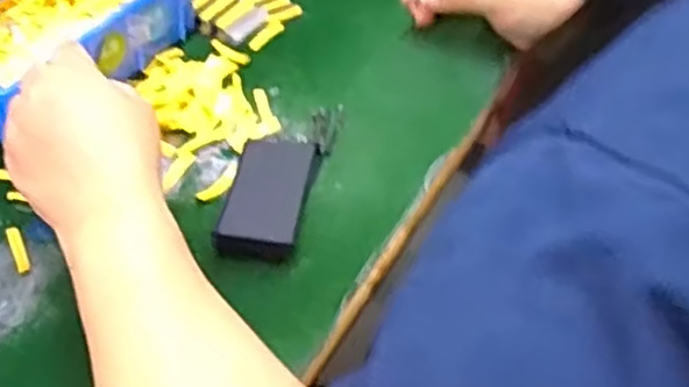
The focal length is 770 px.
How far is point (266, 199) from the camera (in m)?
0.456
